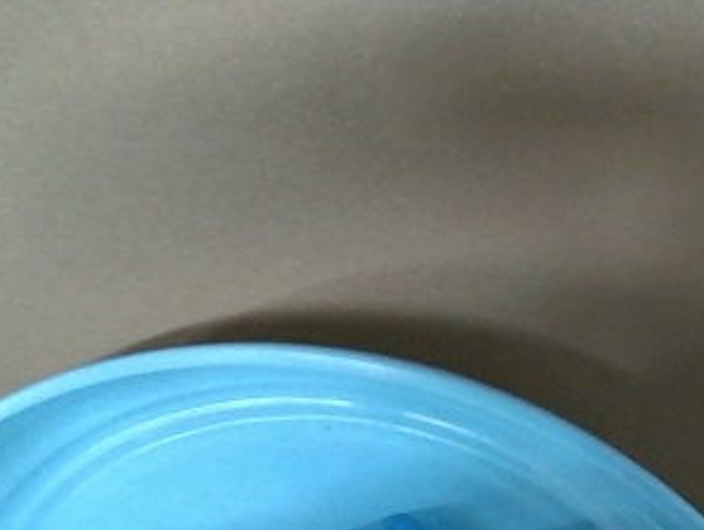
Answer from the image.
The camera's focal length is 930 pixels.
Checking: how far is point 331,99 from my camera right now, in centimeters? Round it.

Roughly 16 cm.

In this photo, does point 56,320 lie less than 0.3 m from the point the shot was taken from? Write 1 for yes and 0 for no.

1

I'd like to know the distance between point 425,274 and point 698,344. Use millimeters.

My estimate is 48 mm.

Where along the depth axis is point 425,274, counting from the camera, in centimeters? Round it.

Roughly 16 cm.

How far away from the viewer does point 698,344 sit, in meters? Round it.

Around 0.15 m.

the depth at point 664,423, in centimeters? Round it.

Roughly 16 cm.

